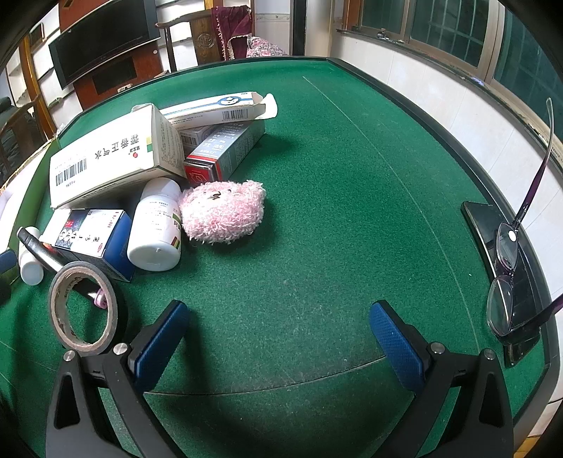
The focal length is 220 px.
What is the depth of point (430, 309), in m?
0.123
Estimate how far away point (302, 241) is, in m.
0.153
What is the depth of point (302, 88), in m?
0.309
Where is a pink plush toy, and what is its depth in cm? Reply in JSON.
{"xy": [222, 211], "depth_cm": 12.8}
